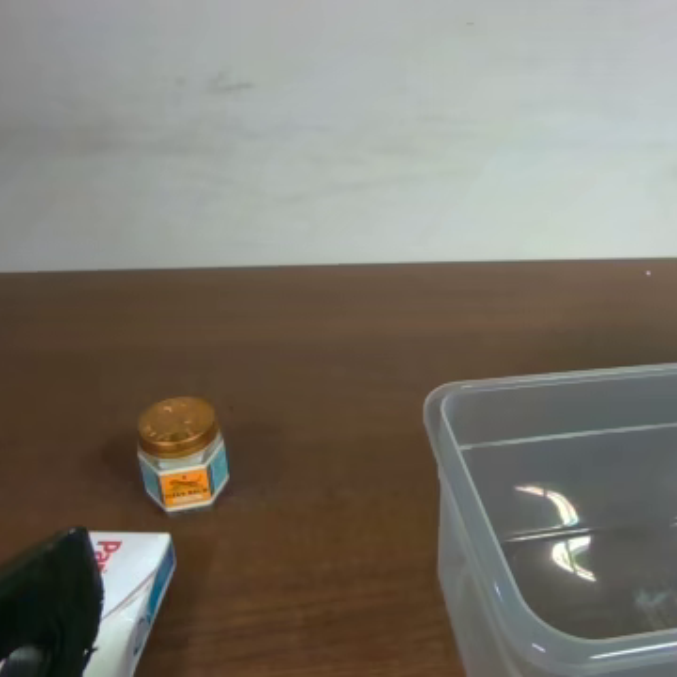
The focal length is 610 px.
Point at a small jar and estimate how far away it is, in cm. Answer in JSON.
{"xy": [183, 452], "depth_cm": 30.5}
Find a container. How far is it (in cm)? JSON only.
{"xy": [593, 459], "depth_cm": 29.6}
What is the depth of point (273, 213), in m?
0.592
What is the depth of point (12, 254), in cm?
57.0
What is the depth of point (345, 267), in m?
0.617
